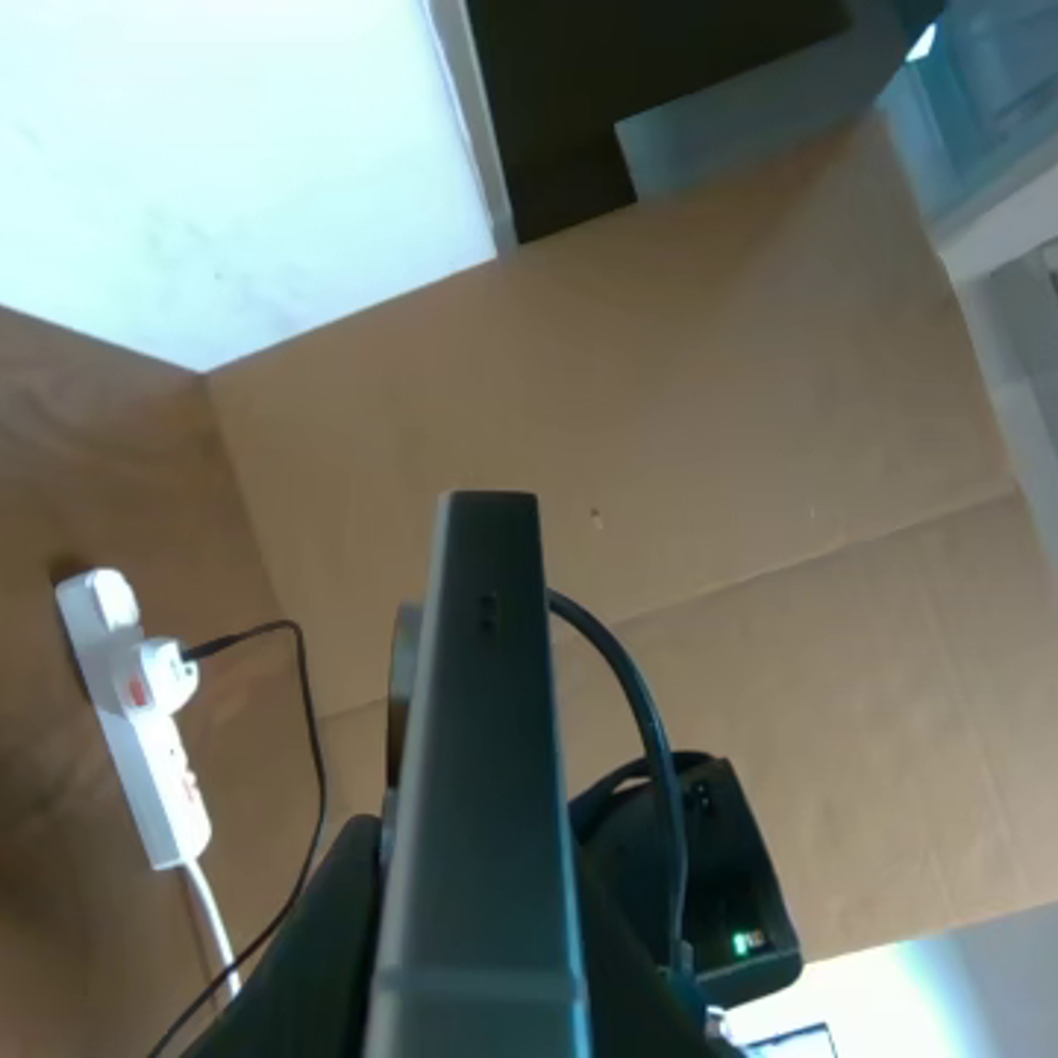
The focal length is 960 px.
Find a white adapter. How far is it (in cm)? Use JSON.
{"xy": [139, 677], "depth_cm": 61.2}
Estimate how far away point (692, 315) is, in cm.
98.8
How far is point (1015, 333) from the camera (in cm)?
325.9
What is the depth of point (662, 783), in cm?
26.3
